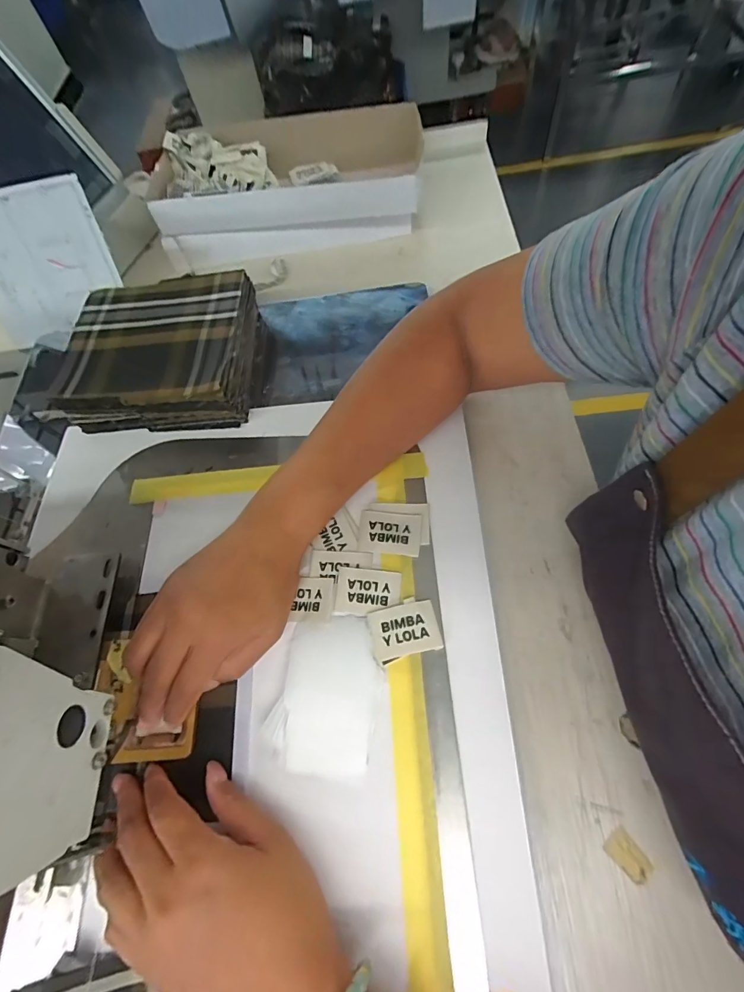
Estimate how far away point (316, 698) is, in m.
0.286
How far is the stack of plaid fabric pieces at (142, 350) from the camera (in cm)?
41.4
